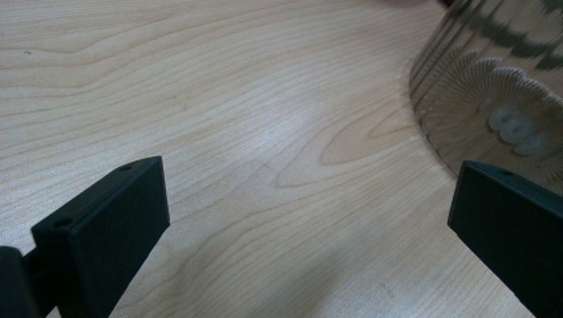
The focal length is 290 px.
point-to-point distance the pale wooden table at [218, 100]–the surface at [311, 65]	3 inches
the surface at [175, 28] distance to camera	7 inches
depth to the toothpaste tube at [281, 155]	not in the image
